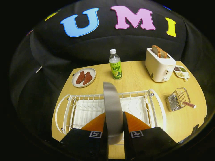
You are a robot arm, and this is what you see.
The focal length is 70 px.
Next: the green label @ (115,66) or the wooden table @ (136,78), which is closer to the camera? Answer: green label
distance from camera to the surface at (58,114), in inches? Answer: 13.2
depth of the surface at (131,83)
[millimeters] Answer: 414
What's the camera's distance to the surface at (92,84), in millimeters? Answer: 471
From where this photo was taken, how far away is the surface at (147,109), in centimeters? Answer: 26.4
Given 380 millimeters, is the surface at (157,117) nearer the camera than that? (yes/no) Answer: Yes
